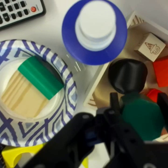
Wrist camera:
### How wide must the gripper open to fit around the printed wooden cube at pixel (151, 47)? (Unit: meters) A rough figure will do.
Something like 0.03 meters.

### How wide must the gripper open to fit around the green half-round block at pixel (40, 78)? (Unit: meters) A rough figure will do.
Something like 0.03 meters.

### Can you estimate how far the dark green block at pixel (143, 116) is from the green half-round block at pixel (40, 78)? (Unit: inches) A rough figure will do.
My estimate is 6 inches.

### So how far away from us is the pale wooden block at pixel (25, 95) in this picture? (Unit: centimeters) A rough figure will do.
It's 27 centimeters away.

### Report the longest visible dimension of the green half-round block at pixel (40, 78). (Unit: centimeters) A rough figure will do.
Probably 6 centimeters.

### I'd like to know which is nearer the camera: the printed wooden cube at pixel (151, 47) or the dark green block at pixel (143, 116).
That's the dark green block.

